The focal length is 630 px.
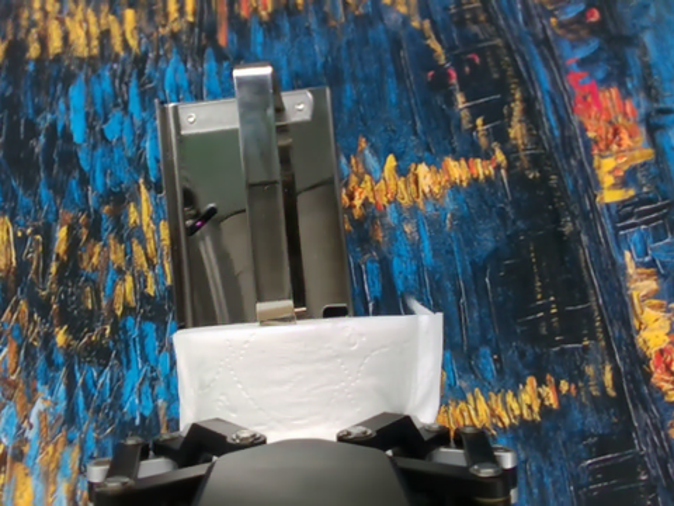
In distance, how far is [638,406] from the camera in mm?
378

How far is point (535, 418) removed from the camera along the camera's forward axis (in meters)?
0.374

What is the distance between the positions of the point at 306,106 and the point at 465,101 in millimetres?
96

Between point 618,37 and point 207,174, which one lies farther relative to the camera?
point 618,37

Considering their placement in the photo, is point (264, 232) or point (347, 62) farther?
point (347, 62)

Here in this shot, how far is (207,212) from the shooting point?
1.202ft

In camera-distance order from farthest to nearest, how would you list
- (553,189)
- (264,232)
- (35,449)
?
(553,189), (35,449), (264,232)

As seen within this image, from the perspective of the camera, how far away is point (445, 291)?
37.8cm

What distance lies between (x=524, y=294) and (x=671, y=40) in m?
0.182

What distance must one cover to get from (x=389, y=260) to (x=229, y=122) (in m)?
0.125

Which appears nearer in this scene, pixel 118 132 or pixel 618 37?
pixel 118 132

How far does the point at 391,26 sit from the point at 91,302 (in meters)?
0.244

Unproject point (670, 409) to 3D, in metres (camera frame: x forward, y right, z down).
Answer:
(0.378, 0.193, 0.091)

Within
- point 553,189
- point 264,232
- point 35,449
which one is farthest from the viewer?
point 553,189

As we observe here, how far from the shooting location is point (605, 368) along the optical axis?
1.243 ft

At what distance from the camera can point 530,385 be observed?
375 millimetres

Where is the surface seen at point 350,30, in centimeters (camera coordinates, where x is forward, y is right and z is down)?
(39.0, 0.8, -13.5)

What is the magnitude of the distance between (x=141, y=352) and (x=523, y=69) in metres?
0.284

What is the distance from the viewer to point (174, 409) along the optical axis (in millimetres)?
361

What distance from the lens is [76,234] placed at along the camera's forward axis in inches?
14.48

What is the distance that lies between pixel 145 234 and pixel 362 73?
16.2 centimetres

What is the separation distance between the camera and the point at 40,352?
360mm

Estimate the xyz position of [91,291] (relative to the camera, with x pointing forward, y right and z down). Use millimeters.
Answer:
(365, -143, 23)
